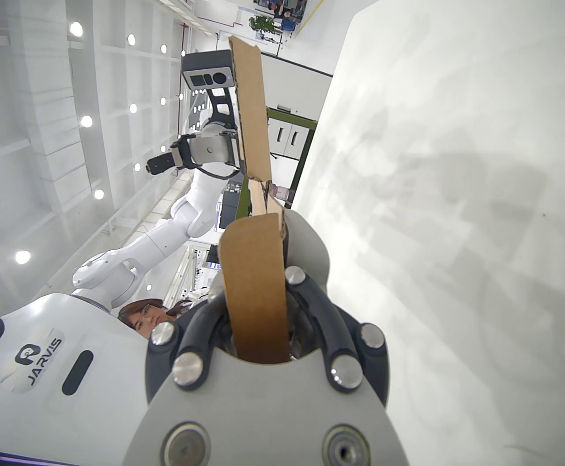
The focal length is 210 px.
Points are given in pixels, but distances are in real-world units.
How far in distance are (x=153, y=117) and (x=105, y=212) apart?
2636 mm

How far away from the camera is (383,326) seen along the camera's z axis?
231mm

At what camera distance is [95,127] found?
3.937 m

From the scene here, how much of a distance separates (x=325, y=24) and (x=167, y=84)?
15.204 feet

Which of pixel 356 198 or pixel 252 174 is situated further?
pixel 356 198

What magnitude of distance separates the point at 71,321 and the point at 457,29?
681mm

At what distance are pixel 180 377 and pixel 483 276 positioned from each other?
192mm

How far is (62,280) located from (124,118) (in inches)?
138.17

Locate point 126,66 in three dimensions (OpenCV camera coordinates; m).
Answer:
(-3.214, -3.142, 4.077)

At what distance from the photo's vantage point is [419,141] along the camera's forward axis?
0.725ft

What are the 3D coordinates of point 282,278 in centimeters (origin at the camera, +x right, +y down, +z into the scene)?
(0.0, 2.3, 8.1)

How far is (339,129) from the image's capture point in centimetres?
43.3

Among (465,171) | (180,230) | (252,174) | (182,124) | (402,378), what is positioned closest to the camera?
(252,174)

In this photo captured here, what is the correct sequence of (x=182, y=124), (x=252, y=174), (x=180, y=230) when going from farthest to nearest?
1. (x=182, y=124)
2. (x=180, y=230)
3. (x=252, y=174)

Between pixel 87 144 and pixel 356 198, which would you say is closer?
pixel 356 198

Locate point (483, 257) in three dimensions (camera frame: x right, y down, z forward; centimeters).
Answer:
(14.6, 2.8, 14.2)

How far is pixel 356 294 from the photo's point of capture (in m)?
0.293

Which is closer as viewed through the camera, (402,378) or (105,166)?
(402,378)

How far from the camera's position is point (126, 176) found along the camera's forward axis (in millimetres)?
4869

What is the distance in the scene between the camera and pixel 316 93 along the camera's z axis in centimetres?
140.2

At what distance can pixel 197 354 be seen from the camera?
0.198 feet

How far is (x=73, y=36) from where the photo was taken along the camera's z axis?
121.61 inches

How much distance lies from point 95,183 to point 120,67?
2441 millimetres
